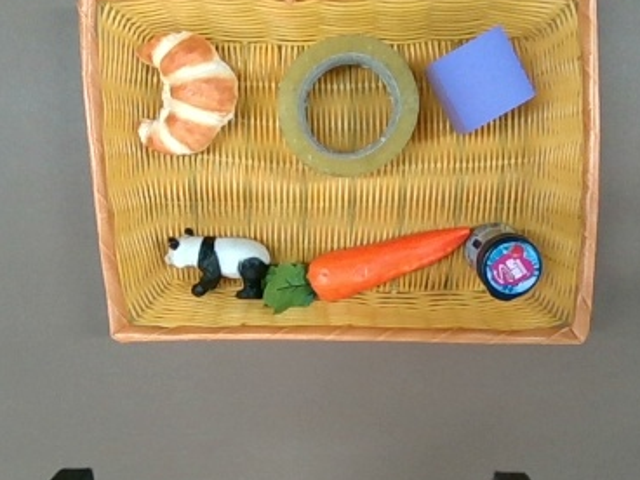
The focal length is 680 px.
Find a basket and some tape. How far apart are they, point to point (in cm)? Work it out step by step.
Basket: at (522, 173), depth ≈ 58.1 cm
Tape: at (340, 51), depth ≈ 52.6 cm
Offset in the image plane ≈ 18.1 cm
Depth offset = 58.1 − 52.6 = 5.5 cm
Distance = √(offset in the image plane² + depth offset²) = √(18.1² + 5.5²) = 18.9 cm
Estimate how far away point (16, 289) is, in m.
0.62
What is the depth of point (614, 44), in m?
0.57
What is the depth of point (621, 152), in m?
0.58
